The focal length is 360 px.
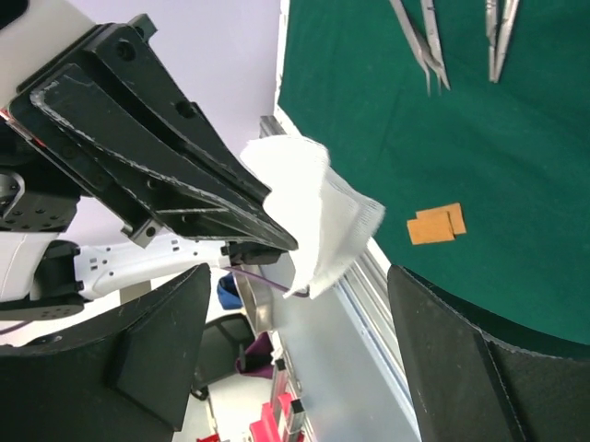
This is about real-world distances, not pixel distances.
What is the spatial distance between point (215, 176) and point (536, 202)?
0.203 metres

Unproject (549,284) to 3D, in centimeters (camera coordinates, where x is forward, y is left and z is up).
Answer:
(23.3, -16.1, -3.8)

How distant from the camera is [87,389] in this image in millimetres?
63

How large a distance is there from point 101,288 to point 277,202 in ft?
1.319

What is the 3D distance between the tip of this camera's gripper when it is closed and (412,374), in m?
0.058

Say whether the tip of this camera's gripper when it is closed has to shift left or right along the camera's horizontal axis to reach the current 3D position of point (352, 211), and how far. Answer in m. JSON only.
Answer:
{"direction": "right", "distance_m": 0.020}

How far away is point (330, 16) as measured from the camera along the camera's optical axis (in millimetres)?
431

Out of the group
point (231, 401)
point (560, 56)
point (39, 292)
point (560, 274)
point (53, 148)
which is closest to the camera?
point (53, 148)

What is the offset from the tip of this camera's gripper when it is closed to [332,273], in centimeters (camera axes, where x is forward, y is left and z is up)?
(0.8, -1.4, -0.3)

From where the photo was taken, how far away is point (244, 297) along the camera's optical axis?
1.059m

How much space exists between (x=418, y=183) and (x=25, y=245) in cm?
35.5

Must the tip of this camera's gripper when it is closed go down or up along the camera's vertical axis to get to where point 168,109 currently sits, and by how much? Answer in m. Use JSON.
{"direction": "up", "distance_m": 0.071}

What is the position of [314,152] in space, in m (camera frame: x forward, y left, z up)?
(0.130, -0.004, 0.027)

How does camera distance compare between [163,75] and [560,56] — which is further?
[560,56]

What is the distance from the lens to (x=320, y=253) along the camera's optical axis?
0.484 feet

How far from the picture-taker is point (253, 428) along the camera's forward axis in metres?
1.057

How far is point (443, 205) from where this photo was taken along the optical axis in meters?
0.312

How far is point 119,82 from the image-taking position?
6.11 inches

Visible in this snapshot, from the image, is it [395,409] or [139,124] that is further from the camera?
[395,409]

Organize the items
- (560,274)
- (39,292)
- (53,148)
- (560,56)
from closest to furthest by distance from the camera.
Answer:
(53,148), (560,56), (560,274), (39,292)

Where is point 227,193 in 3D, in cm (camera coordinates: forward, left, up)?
(16.5, 3.4, 1.5)

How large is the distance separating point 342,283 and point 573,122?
0.371m

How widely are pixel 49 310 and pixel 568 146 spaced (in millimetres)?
537

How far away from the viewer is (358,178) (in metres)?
0.437

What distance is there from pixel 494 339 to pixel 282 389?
93.5 cm

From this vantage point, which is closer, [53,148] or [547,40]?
[53,148]

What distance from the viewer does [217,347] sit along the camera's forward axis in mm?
2292
